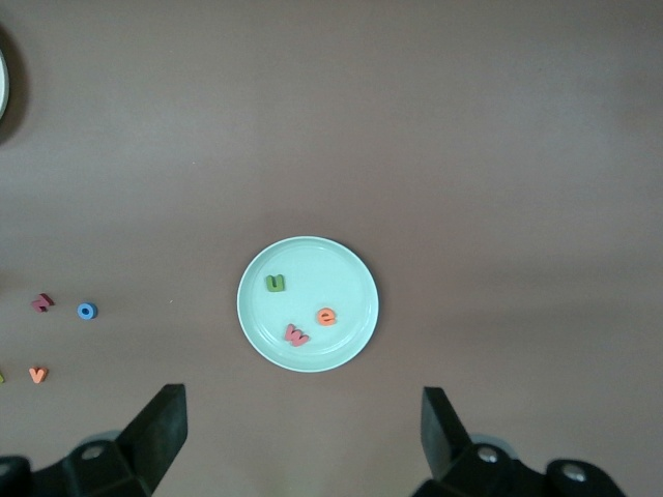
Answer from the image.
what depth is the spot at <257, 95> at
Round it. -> 0.54 m
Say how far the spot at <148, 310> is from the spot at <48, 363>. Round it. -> 0.20 m
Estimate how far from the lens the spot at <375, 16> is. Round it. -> 0.51 m
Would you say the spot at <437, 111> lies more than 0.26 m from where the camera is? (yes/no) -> yes
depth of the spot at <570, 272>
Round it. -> 0.56 m
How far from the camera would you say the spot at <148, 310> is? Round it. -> 0.60 m
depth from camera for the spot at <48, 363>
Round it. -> 0.63 m
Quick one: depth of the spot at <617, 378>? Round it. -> 0.58 m
